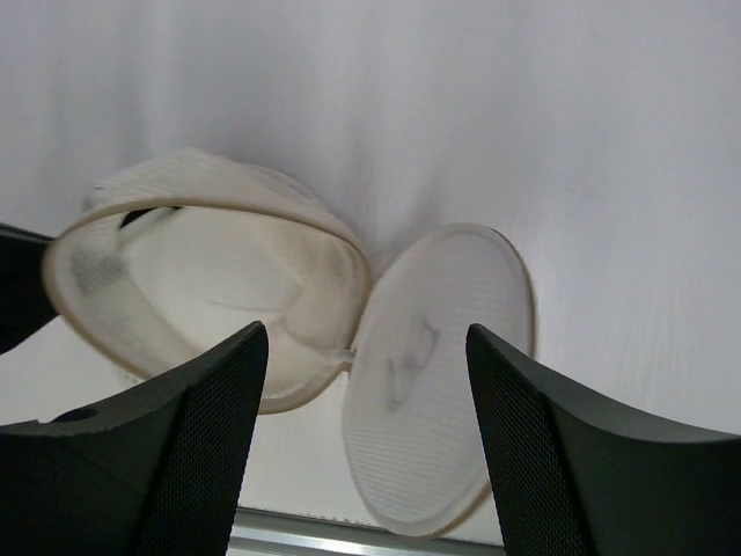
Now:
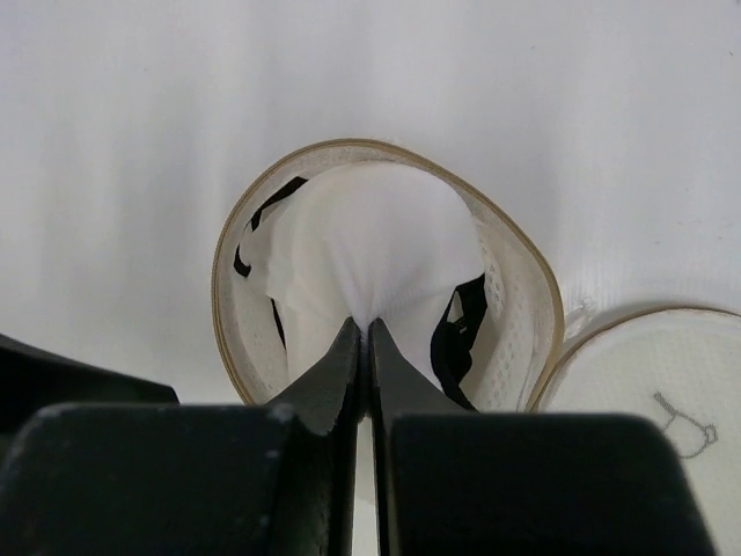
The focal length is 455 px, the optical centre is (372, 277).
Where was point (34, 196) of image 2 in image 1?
out of view
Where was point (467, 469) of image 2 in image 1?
on the gripper
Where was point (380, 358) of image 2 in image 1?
on the gripper
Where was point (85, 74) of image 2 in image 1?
out of view
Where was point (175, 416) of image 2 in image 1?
on the gripper
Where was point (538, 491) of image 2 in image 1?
on the gripper
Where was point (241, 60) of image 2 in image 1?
out of view
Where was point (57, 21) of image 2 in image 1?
out of view
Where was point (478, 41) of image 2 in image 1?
out of view
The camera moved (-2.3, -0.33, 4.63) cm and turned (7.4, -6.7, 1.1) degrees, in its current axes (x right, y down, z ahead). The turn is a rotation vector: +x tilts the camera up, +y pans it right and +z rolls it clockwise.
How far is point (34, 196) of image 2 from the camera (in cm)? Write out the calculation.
In image 1: out of view, so can't triangulate
Depth by eye ≈ 32.2 cm
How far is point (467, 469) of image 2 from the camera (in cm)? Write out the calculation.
In image 1: it moves with the camera, so can't triangulate
Depth by eye ≈ 3.1 cm
